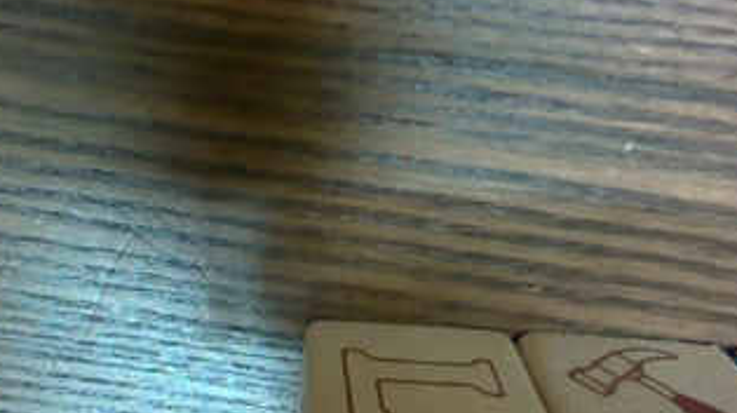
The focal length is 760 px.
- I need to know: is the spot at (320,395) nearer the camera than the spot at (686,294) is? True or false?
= true
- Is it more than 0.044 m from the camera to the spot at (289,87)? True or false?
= true
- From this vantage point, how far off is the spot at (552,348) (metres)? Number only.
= 0.110
